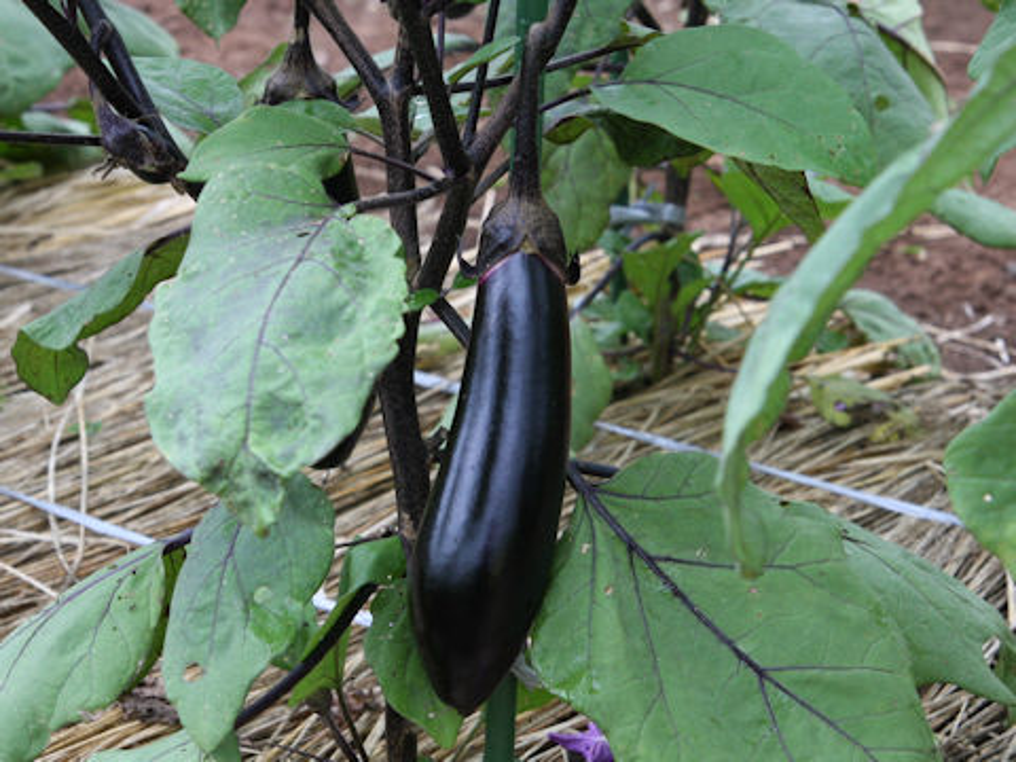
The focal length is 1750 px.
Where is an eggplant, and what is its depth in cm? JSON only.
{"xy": [500, 464], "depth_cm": 67.4}
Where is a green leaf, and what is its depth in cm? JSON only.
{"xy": [269, 333], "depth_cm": 60.2}
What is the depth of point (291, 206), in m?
0.661
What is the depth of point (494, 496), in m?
0.673
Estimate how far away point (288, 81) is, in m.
0.773
